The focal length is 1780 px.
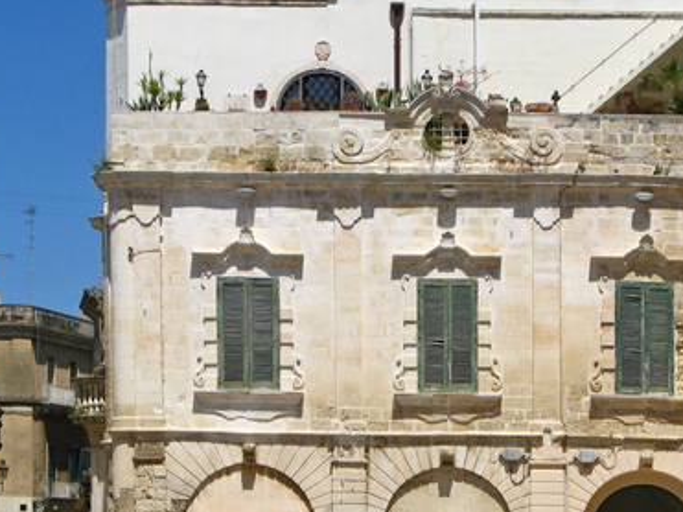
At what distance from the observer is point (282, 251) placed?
31432 millimetres

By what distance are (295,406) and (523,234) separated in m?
5.03

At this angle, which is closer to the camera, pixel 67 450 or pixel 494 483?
pixel 494 483

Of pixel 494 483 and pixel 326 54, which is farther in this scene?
pixel 326 54

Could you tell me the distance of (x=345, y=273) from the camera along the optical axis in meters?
31.4

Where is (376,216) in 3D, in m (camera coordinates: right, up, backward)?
(0.62, 0.70, -31.53)

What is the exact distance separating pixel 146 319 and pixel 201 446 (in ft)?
7.96

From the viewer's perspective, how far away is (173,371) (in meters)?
31.4

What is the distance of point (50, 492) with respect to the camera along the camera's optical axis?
248ft

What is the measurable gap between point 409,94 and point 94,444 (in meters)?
11.5

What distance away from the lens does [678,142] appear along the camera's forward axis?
31.7 metres

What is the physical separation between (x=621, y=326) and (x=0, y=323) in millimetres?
48568

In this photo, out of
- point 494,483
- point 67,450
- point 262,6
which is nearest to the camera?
point 494,483

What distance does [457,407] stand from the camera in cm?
3121

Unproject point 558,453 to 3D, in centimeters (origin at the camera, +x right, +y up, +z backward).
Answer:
(379, -346, -3098)

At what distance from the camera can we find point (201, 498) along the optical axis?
31.2 m

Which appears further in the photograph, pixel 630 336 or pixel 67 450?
pixel 67 450

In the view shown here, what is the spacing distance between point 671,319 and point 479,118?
16.1 ft

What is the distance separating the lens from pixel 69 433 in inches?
3044

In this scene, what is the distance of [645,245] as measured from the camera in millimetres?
31216

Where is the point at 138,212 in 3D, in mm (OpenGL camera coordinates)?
(-3560, 760, -31458)

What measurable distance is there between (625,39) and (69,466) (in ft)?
153

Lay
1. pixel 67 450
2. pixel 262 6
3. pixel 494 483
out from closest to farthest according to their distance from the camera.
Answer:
pixel 494 483 < pixel 262 6 < pixel 67 450
